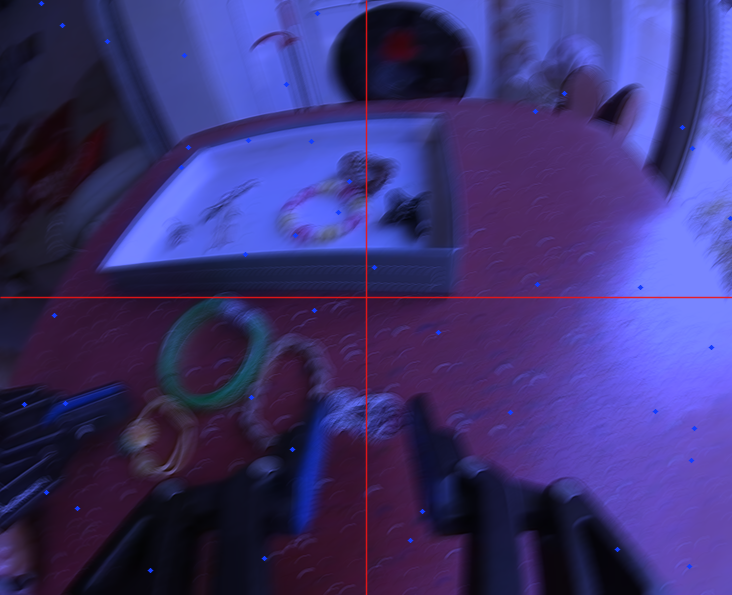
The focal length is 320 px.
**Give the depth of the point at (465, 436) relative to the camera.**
The camera is 13.5 cm from the point at (465, 436).

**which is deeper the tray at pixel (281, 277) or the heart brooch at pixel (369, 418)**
The tray is further away.

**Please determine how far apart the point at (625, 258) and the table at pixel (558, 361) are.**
Roughly 12.1 cm in a straight line.

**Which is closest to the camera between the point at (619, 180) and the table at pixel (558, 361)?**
Should be the table at pixel (558, 361).

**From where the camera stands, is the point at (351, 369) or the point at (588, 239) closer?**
The point at (351, 369), I think.

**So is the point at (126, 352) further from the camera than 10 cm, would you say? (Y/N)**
Y

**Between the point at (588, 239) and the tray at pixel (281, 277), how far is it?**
Straight line: 22.4 cm.

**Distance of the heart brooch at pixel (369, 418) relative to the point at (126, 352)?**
Just about 20.1 cm.

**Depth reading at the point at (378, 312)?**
Its depth is about 18.5 cm.

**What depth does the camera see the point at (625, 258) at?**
Approximately 18.6 cm.

